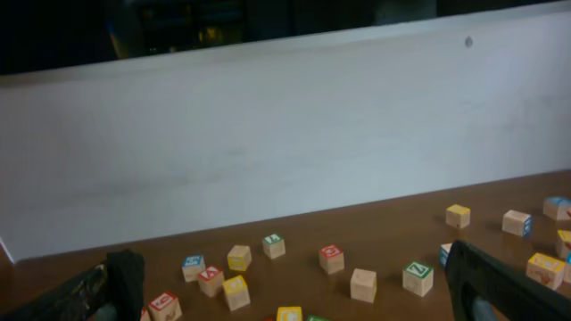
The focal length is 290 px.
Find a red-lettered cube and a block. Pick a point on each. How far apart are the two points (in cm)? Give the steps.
Red-lettered cube: at (211, 276), depth ≈ 45.1 cm
Block: at (417, 272), depth ≈ 40.2 cm
Gap across the image ≈ 30.1 cm
Depth gap = 45.1 - 40.2 = 4.9 cm
Total distance = √(gap across the image² + depth gap²) = √(30.1² + 4.9²) = 30.5 cm
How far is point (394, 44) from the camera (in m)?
0.598
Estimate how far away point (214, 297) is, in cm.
44.9
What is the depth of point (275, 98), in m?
0.600
